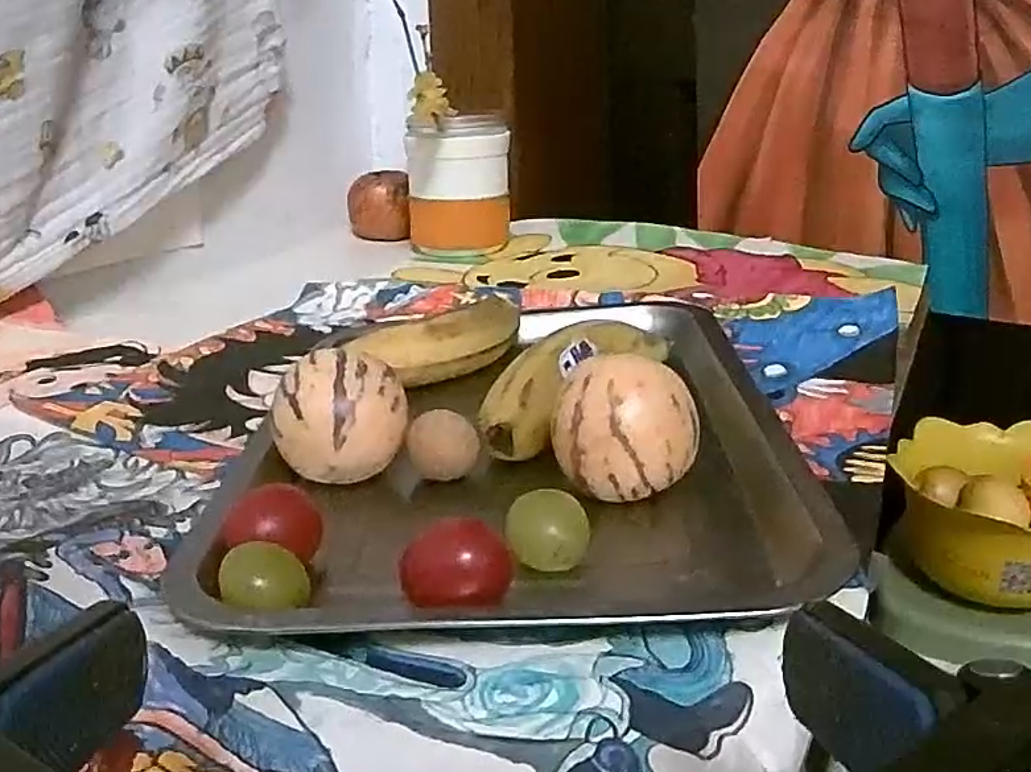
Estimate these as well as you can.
Operator: Does nudging the large tan round fruit located at (625,437) on its left side, as the camera sees it, move it closer or farther, relative to the red tomato located at (456,561)?
(A) farther
(B) closer
Robot: (A) farther
Operator: A box must be placed so both the red tomato located at (456,561) and the large tan round fruit located at (625,437) are to its left in the image. Which one should it sit just beside, the red tomato located at (456,561) or the large tan round fruit located at (625,437)?
(A) the red tomato
(B) the large tan round fruit
Robot: (B) the large tan round fruit
Operator: Sweeping a ruler's edge bottom-to-top across the picture, which object does it meet first, the red tomato located at (456,561) or the large tan round fruit located at (625,437)?
(A) the large tan round fruit
(B) the red tomato
Robot: (B) the red tomato
